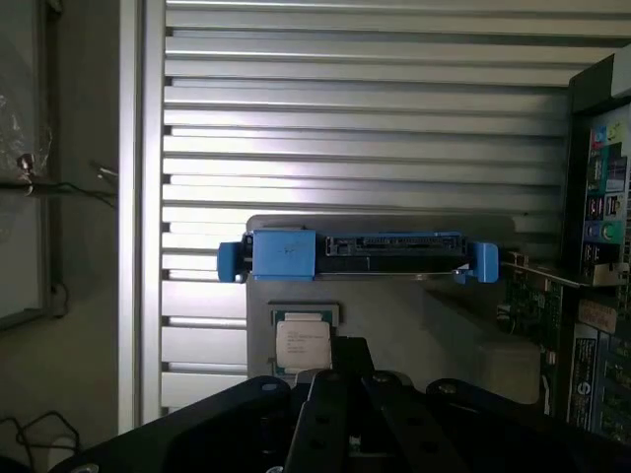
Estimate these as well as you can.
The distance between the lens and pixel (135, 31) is three hundred fourteen millimetres.
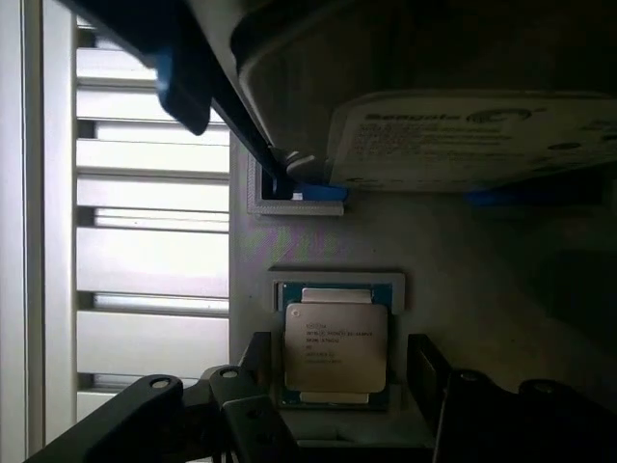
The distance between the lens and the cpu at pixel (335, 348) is one hundred fifty-five millimetres.
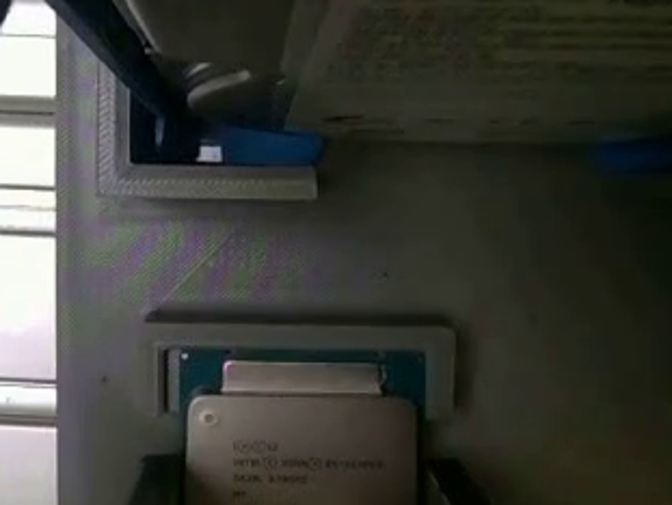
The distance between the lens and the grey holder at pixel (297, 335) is one hundred fifty-seven millimetres.
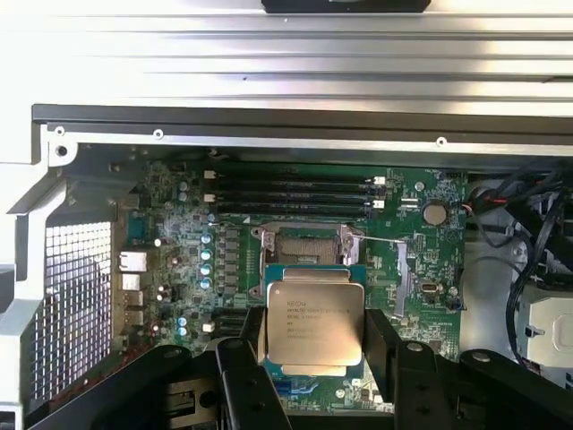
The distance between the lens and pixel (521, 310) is two hundred sixty-two millimetres.
